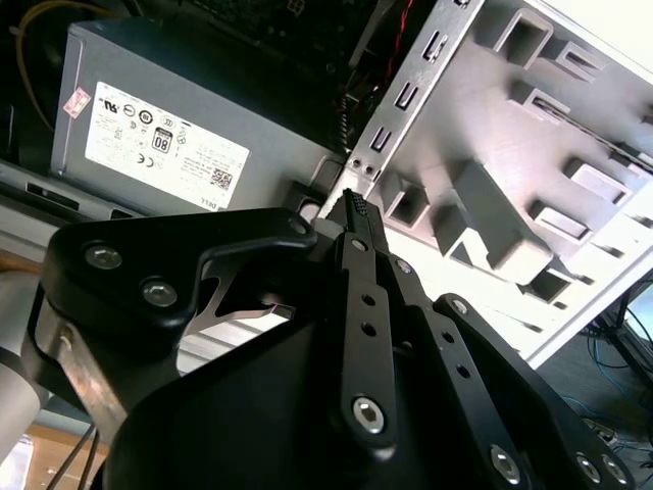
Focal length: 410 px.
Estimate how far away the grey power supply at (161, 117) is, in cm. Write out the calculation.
True size ≈ 13.4 cm
Edges: (60, 105), (329, 138)
Size in the image = √((329 − 60)² + (138 − 105)²) = 271 px
Depth = focal length × true size ÷ size in the image = 410 × 13.4 ÷ 271 = 20.3 cm
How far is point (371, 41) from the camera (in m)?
0.175
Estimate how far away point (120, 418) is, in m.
0.065
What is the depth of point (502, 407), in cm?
9.5
